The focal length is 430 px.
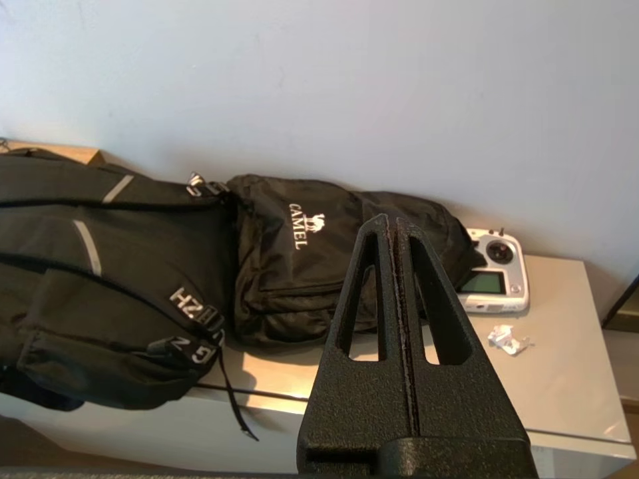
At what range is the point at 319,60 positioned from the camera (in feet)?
1.965

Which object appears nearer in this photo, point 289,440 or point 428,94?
point 428,94

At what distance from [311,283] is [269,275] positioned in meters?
0.066

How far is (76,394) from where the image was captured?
50.8cm

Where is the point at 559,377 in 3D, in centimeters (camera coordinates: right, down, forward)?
(35.9, 20.7, 61.6)

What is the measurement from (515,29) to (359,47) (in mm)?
197

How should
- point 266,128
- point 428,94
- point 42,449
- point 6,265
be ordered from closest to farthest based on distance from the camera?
point 6,265 < point 428,94 < point 266,128 < point 42,449

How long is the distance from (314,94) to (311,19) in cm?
10.6

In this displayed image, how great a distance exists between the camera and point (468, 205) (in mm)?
737

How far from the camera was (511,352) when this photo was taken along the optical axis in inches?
25.34

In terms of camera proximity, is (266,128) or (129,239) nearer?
(129,239)

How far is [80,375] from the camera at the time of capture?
0.496m

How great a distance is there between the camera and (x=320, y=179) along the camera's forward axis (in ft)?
2.495

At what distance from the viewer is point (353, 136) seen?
26.80 inches

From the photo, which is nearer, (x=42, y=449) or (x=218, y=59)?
(x=218, y=59)

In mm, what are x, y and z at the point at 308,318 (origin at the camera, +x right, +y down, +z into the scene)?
(-15, 113, 621)

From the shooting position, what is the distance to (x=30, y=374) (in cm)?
48.9

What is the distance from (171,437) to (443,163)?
2.323ft

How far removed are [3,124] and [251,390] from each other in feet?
2.112

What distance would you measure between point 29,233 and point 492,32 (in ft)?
1.981

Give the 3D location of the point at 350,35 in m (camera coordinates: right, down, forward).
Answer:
(0.041, -0.266, 0.565)

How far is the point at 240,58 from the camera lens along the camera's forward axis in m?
0.622

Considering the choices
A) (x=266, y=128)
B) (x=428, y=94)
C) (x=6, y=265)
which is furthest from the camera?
(x=266, y=128)
